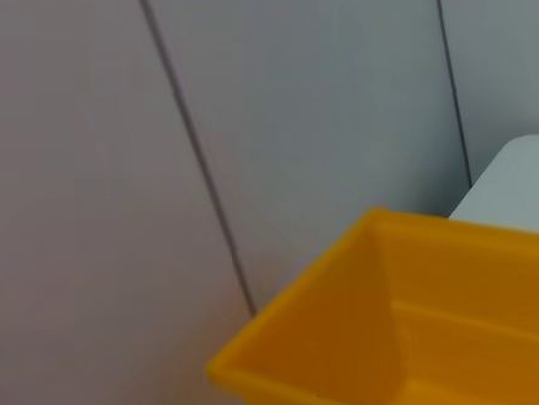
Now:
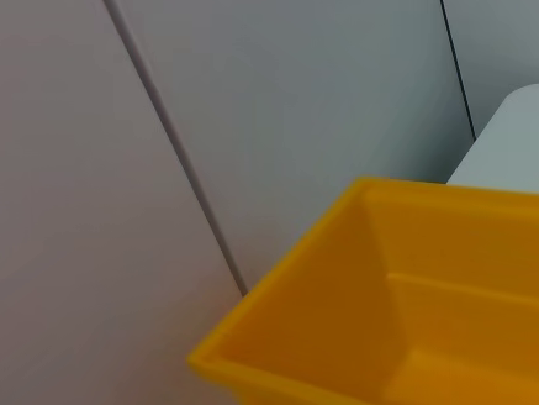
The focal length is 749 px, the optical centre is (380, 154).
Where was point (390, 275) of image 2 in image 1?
[394, 304]
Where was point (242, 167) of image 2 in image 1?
[259, 191]
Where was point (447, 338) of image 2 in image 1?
[445, 369]
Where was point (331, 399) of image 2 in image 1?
out of view
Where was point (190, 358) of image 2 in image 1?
[208, 368]
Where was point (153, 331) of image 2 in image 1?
[168, 343]
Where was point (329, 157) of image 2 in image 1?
[338, 188]
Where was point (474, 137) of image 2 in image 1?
[471, 180]
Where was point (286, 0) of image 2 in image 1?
[308, 37]
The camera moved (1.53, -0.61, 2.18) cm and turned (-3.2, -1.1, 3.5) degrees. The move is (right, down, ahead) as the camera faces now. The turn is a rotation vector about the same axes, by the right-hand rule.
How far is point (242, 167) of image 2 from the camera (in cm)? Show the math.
In image 1: (259, 191)
Lens distortion: small
Without the rotation = (259, 191) rotated by (3.2, 1.1, -3.5) degrees = (275, 156)
Parallax in x = 275 - 242 = 33 px
Pixels from centre = 275 - 380 = -105 px
Depth = (focal length * move right - pixels from centre * move ahead) / parallax = (749 * 1.53 - (-105) * 2.18) / 33 = (1145.97 - (-228.9)) / 33 = 1374.87 / 33 = 41.7 cm
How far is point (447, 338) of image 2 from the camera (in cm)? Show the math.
In image 1: (445, 369)
Lens distortion: small
Without the rotation = (445, 369) rotated by (3.2, 1.1, -3.5) degrees = (470, 320)
Parallax in x = 470 - 447 = 23 px
Pixels from centre = 470 - 380 = 90 px
Depth = (focal length * move right - pixels from centre * move ahead) / parallax = (749 * 1.53 - 90 * 2.18) / 23 = (1145.97 - 196.2) / 23 = 949.77 / 23 = 41.3 cm
